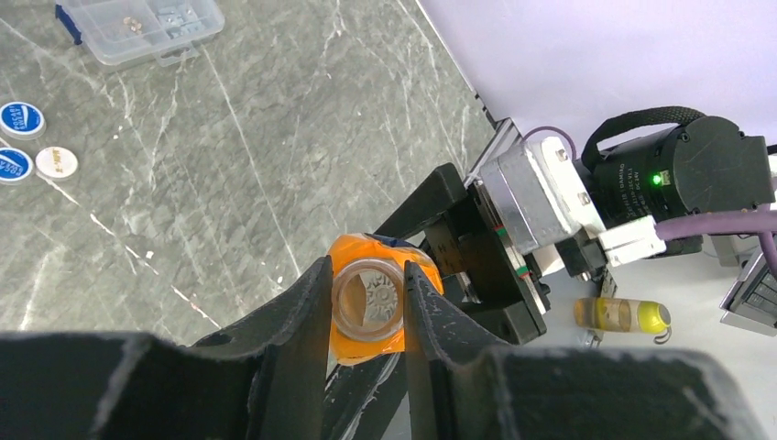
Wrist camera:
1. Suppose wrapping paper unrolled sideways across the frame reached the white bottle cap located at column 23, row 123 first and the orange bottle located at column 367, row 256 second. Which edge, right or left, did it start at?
left
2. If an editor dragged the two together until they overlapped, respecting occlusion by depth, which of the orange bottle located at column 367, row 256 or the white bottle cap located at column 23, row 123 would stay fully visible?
the orange bottle
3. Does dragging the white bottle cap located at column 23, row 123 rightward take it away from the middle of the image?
no
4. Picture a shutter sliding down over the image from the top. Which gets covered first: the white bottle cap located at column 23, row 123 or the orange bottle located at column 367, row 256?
the white bottle cap
